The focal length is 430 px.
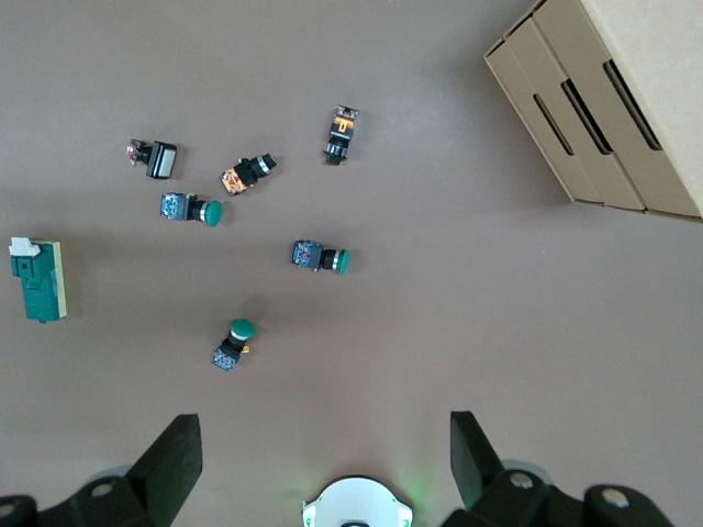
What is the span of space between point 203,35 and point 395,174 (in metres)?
0.324

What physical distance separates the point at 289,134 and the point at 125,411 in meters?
0.532

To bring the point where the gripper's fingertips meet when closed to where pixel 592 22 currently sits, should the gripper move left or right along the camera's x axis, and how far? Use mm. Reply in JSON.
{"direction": "right", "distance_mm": 201}

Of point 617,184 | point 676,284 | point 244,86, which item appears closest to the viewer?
point 617,184

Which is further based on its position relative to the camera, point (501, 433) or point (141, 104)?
point (501, 433)

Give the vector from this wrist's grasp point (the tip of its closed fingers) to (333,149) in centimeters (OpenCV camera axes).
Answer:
(-1.7, -21.6, 41.2)

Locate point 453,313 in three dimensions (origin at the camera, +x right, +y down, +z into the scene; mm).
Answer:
(152, 74, 653)

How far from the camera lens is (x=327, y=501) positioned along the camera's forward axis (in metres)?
0.705

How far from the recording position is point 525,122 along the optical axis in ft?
1.913

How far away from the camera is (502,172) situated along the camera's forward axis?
23.76 inches

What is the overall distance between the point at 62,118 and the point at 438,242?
575 mm

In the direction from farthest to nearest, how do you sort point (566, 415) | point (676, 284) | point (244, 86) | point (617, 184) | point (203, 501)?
point (203, 501) > point (566, 415) > point (676, 284) > point (244, 86) > point (617, 184)

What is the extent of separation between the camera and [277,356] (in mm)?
678

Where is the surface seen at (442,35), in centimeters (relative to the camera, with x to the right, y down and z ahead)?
(11.8, -30.8, 56.6)

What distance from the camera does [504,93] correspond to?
0.580 metres

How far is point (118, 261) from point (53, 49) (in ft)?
1.006

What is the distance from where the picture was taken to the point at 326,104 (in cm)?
59.1

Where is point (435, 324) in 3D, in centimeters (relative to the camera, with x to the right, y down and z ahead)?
(12.6, 9.1, 65.8)

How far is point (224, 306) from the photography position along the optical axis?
2.171ft

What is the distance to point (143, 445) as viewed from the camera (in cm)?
72.3

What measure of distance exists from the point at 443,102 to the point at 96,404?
2.403ft

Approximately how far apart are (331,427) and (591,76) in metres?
0.602

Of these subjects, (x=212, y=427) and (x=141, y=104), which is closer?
(x=141, y=104)

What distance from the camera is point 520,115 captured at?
1.922ft

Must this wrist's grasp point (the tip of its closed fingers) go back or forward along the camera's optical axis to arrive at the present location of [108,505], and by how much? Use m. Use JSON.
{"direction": "back", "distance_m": 0.066}

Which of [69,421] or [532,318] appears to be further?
[69,421]

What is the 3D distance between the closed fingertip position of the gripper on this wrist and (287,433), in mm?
597
